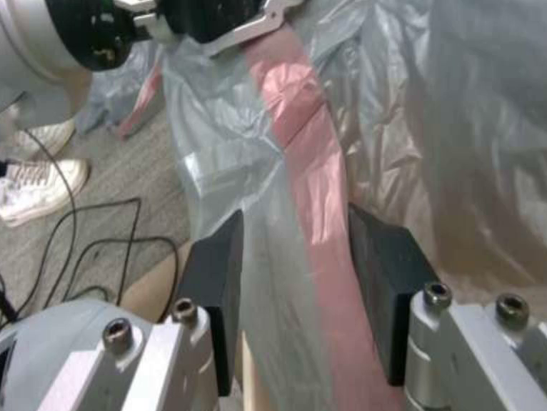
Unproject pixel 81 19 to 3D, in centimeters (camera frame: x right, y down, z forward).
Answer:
(-10.0, -7.2, 17.8)

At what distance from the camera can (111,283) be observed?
0.766 meters

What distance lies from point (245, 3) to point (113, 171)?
0.852 metres

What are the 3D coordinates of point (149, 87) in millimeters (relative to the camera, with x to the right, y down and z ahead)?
(-330, -236, 922)

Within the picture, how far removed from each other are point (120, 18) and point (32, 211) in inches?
38.12

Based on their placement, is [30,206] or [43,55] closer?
[43,55]

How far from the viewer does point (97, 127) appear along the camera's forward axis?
102.6 centimetres

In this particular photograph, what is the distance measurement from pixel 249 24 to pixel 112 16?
0.242 feet

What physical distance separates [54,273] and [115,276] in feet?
0.699

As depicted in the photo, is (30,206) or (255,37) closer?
(255,37)

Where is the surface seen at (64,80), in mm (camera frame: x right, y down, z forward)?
(-125, -56, 205)

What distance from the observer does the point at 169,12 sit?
175 mm

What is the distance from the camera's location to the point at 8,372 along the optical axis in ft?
1.297

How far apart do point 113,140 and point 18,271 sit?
0.362 meters

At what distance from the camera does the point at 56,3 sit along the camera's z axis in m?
0.172

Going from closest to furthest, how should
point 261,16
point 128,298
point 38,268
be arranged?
1. point 261,16
2. point 128,298
3. point 38,268

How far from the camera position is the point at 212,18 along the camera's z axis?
0.165 meters

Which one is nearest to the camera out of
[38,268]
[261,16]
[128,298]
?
[261,16]

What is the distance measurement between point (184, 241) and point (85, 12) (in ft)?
1.899

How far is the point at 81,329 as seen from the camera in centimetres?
40.3

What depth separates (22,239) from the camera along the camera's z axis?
97.1 cm

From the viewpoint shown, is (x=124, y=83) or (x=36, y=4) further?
(x=124, y=83)

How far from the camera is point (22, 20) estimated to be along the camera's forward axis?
0.568ft
